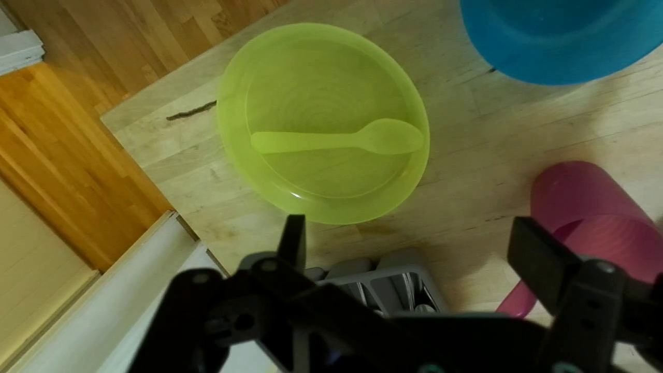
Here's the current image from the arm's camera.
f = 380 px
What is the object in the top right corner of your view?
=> A blue bowl
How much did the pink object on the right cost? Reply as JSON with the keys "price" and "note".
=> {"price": null, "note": "I can't tell the price from this photo."}
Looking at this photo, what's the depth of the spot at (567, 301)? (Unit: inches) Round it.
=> approximately 4 inches
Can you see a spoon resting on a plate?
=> Yes, there is a spoon lying on the plate.
